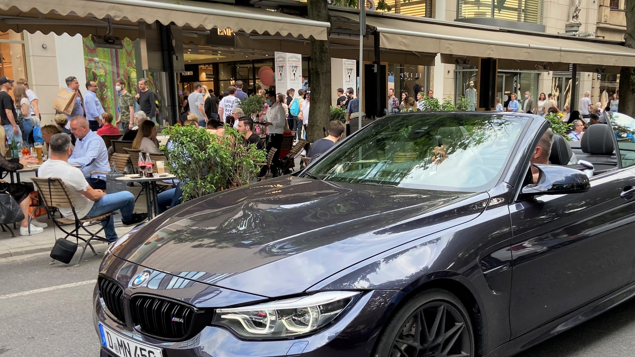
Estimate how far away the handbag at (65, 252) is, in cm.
623.0
